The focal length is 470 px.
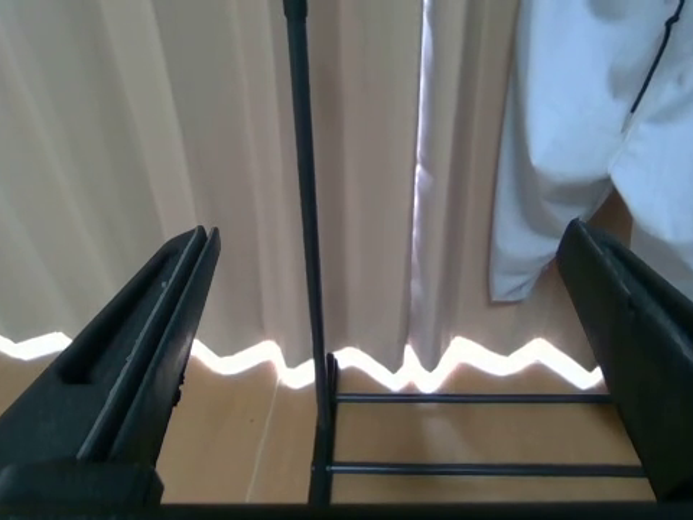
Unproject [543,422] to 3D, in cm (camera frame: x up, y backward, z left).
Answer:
(-32.6, -93.8, -39.3)

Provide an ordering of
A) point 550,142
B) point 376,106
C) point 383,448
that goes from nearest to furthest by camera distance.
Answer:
point 550,142
point 376,106
point 383,448

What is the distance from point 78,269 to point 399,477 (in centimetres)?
77.7

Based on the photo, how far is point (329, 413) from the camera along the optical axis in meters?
0.890

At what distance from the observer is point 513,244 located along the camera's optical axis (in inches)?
31.80

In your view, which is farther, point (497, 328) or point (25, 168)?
point (497, 328)

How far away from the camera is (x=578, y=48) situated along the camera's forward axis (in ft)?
2.014

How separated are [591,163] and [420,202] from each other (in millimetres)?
306

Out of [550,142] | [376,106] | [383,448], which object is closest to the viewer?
[550,142]

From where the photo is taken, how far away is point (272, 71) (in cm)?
71.4

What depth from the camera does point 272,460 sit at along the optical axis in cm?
90.4

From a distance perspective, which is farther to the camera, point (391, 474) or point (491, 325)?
point (491, 325)

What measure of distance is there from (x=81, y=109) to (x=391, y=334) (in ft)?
2.333

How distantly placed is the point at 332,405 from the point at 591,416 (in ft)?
1.720

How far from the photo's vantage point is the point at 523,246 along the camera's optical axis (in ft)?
2.601

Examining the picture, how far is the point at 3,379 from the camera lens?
3.631 feet

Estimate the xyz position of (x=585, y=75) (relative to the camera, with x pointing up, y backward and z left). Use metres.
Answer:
(0.239, -0.609, -0.310)

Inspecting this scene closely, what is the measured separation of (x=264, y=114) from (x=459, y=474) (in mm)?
720

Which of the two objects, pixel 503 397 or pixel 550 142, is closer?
pixel 550 142

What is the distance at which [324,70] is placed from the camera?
0.747 metres

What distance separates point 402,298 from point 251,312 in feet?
1.107

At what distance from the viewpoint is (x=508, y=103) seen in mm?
718

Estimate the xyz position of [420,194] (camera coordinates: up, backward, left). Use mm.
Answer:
(114, -820, -127)
